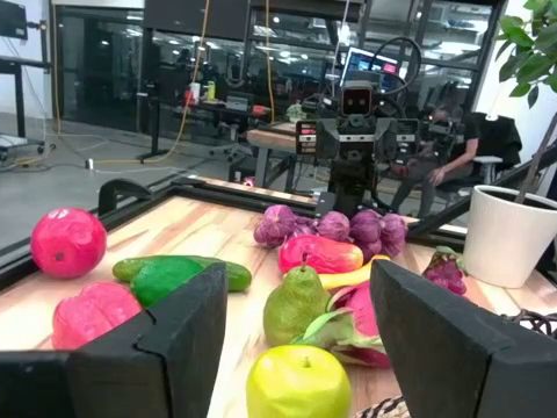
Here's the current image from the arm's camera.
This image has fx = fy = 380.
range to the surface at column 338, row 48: 419 cm.
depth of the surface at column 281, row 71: 432 cm.
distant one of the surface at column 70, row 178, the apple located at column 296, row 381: The surface at column 70, row 178.
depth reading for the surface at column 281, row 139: 196 cm.
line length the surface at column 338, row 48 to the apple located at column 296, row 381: 442 cm.
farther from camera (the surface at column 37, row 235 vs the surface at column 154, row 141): The surface at column 154, row 141.
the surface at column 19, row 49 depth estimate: 374 cm.
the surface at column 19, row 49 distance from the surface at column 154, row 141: 162 cm.
